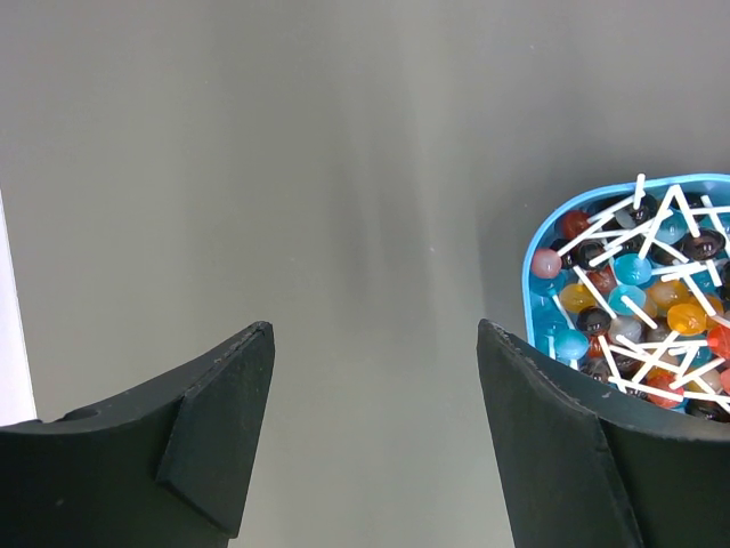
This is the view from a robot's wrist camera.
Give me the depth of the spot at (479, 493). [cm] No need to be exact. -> Around 24 cm
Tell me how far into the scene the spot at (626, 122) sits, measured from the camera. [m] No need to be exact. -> Around 0.21 m
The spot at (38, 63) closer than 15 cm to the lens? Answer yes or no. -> No
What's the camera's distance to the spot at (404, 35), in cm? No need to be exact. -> Around 24 cm
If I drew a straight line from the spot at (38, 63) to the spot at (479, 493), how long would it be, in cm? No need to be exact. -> Around 41 cm
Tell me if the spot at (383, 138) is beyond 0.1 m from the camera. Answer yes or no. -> Yes
